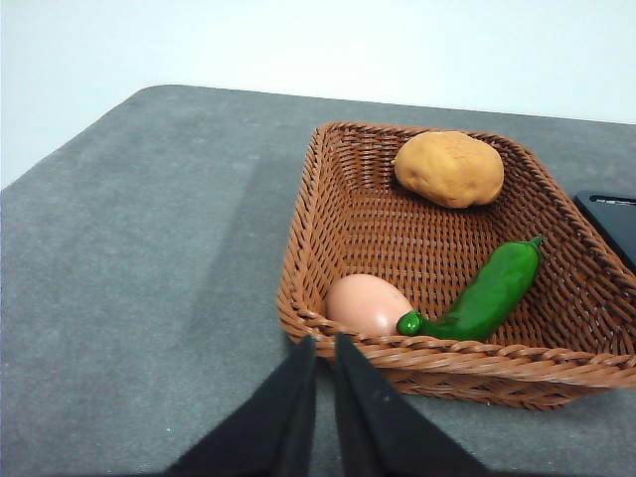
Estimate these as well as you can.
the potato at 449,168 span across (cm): 6
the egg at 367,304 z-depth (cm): 24
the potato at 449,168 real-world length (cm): 9
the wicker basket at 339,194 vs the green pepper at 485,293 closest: green pepper
